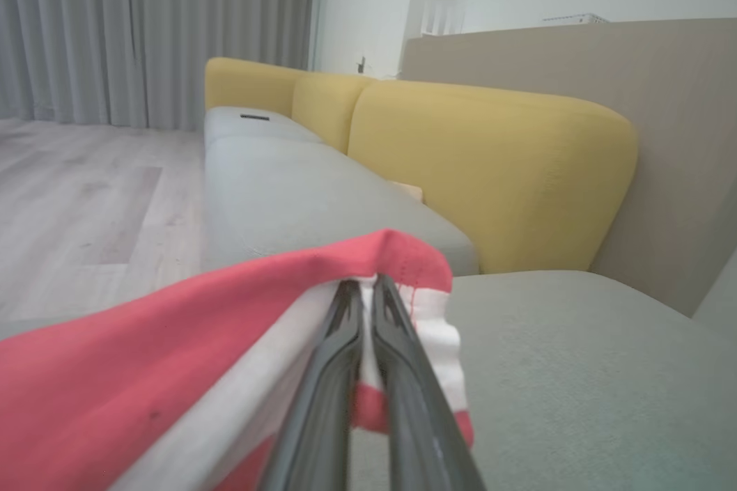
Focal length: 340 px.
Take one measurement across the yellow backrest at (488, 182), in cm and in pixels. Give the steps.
Real size ≈ 44.4 cm
Edges: (479, 259), (499, 90)
Size in the image = sqrt((499 - 479)^2 + (259 - 90)^2) = 170 px
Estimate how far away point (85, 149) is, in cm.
214.3
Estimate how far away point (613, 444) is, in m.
0.28
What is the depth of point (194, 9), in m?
2.81
